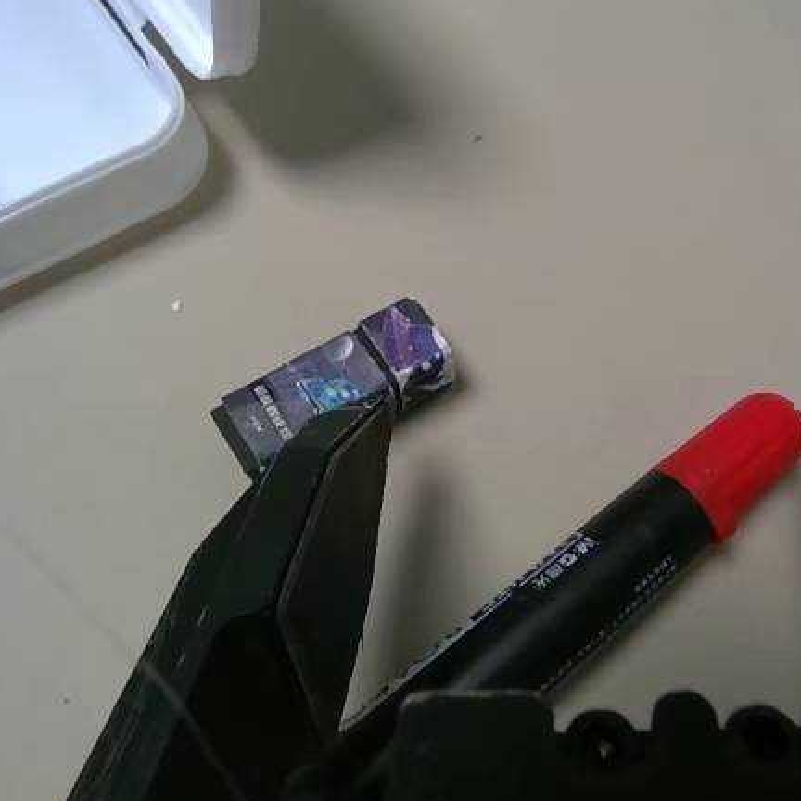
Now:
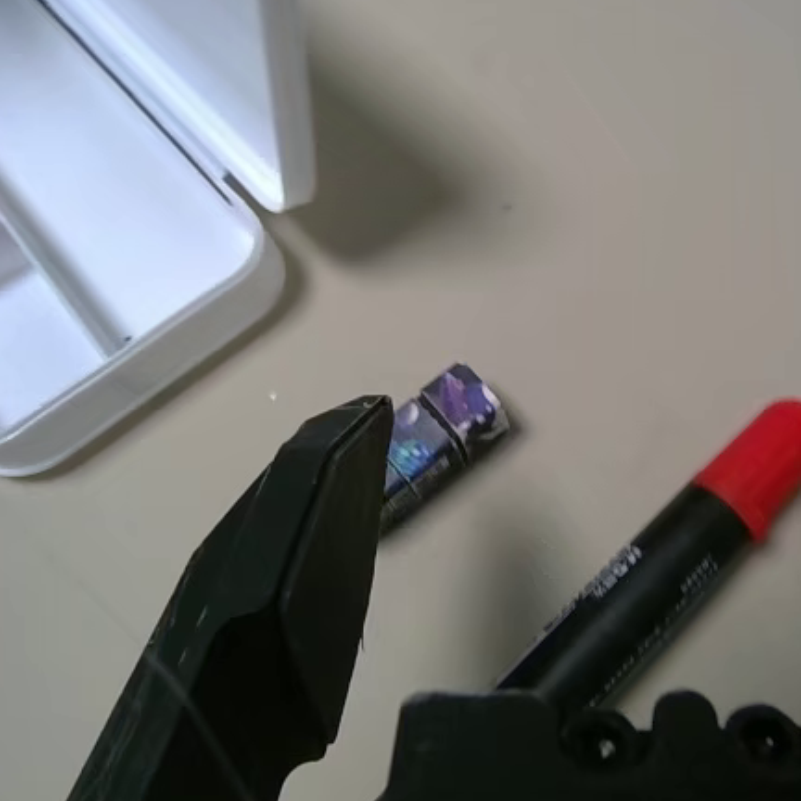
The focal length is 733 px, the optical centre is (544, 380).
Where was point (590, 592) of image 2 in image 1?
[530, 581]
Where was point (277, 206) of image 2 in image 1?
[204, 72]
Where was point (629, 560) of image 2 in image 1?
[579, 550]
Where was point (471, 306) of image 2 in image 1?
[425, 236]
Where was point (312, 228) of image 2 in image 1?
[245, 114]
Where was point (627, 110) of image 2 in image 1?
[626, 49]
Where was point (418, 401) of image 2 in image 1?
[354, 334]
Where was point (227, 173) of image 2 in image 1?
[146, 21]
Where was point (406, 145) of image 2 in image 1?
[371, 40]
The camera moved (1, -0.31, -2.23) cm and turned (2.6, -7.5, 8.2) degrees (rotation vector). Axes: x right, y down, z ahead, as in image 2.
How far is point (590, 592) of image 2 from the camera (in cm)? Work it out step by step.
Same point in image 1: (530, 581)
Lens distortion: small
With the camera's turn undone = (530, 581) rotated by (-2.6, 7.5, -8.2) degrees = (658, 612)
Shift in x = 658 - 590 = 68 px
Pixels from centre = 658 - 544 = 114 px
Depth = (focal length * move right - pixels from centre * move ahead) / shift = (733 * 1 - 114 * (-2.23)) / 68 = (733 - (-254.22)) / 68 = 987.22 / 68 = 14.5 cm
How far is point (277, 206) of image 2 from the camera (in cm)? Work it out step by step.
Same point in image 1: (204, 72)
Lens distortion: small
With the camera's turn undone = (204, 72) rotated by (-2.6, 7.5, -8.2) degrees = (284, 166)
Shift in y = 166 - 206 = -40 px
Pixels from centre = 166 - 380 = -214 px
Depth = (focal length * move down - pixels from centre * move ahead) / shift = (733 * (-0.31) - (-214) * (-2.23)) / (-40) = (-227.23 - 477.22) / (-40) = -704.45 / (-40) = 17.6 cm
